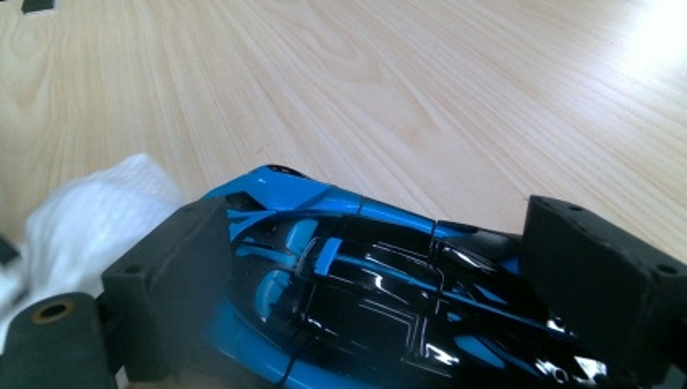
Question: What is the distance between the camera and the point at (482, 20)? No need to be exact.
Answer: 25 cm

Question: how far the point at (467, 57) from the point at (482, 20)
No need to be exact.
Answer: 6 cm

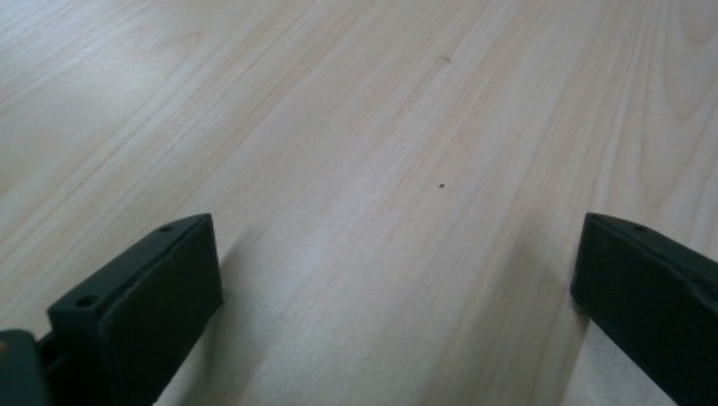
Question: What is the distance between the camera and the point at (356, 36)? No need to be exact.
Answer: 14 cm

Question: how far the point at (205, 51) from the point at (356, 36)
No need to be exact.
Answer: 6 cm

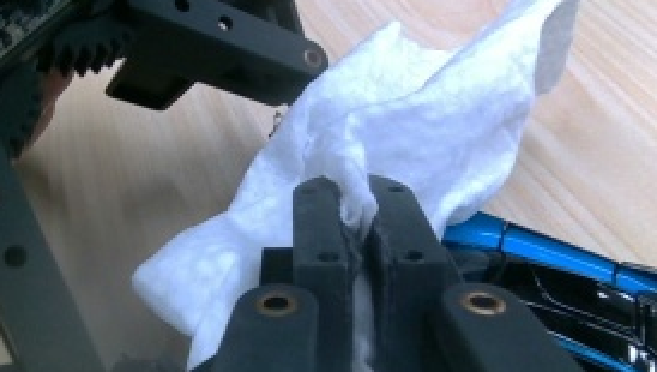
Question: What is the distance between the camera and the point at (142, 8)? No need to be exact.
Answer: 10 cm

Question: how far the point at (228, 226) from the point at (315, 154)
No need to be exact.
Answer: 2 cm

